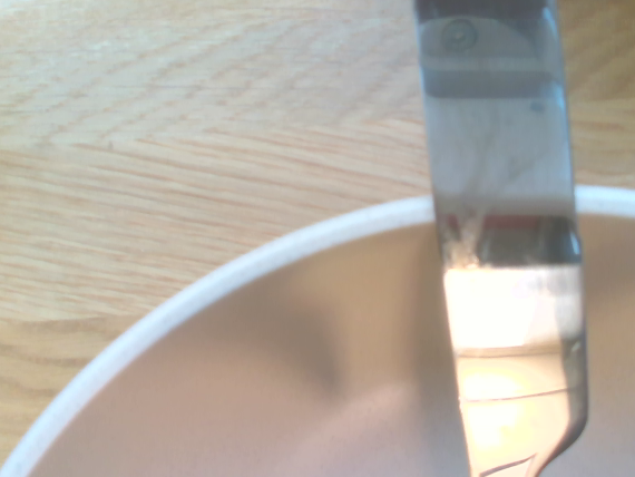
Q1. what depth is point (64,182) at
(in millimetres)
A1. It's roughly 194 millimetres from the lens.

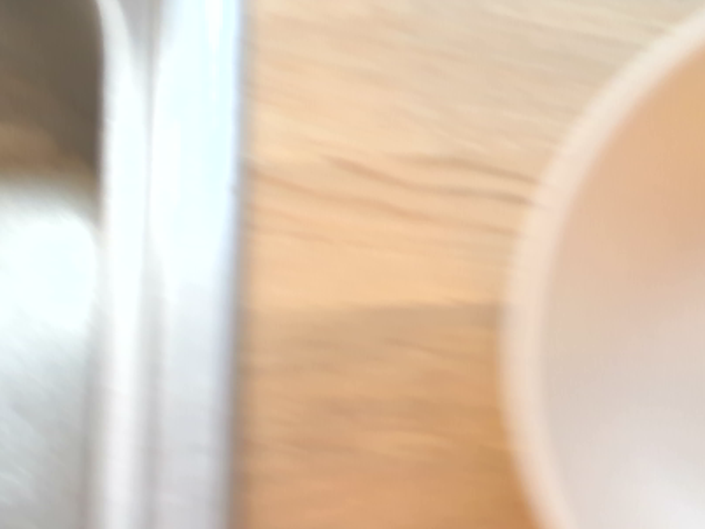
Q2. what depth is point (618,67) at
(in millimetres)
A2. It's roughly 349 millimetres from the lens.

